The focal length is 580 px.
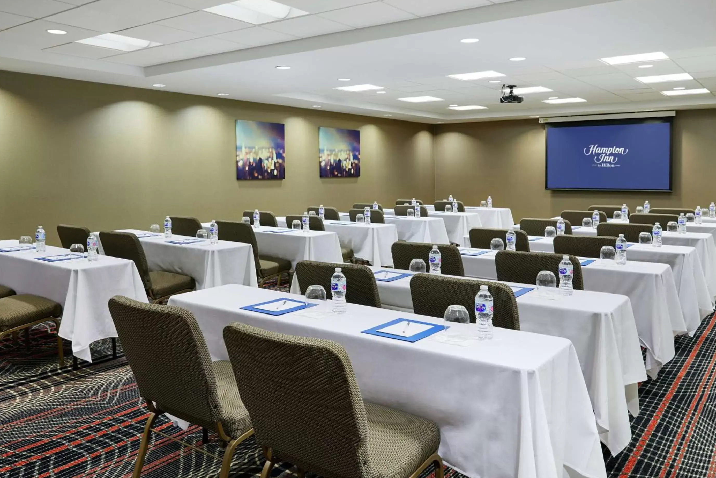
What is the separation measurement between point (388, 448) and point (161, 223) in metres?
8.62

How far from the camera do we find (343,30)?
636cm

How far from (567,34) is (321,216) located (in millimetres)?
4537

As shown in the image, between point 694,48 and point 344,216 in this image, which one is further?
point 344,216

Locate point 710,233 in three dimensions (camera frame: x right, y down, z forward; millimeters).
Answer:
(4098, -61, 6689)

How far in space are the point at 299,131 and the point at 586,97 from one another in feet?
19.8

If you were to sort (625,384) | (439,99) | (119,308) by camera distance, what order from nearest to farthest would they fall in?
1. (119,308)
2. (625,384)
3. (439,99)

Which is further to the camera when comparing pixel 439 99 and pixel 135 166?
pixel 439 99

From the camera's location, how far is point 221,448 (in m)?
3.21

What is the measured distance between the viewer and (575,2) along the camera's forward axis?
5046 millimetres

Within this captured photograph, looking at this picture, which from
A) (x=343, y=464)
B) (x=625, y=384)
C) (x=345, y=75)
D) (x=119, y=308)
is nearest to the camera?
(x=343, y=464)

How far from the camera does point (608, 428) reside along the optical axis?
2.85m

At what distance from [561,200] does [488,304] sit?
13.5m

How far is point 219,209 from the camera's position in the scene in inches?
430

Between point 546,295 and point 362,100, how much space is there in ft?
30.8

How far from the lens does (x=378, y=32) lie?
20.4 ft

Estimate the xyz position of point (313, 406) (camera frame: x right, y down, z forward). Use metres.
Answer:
(-0.15, 0.56, 1.94)

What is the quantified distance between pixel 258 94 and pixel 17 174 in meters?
4.13

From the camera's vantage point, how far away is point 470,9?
557 centimetres

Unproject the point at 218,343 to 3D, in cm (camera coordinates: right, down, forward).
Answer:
(-76, 57, 317)

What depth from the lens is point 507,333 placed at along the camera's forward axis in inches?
98.6

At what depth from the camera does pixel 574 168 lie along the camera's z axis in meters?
14.6

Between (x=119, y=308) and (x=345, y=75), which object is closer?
(x=119, y=308)
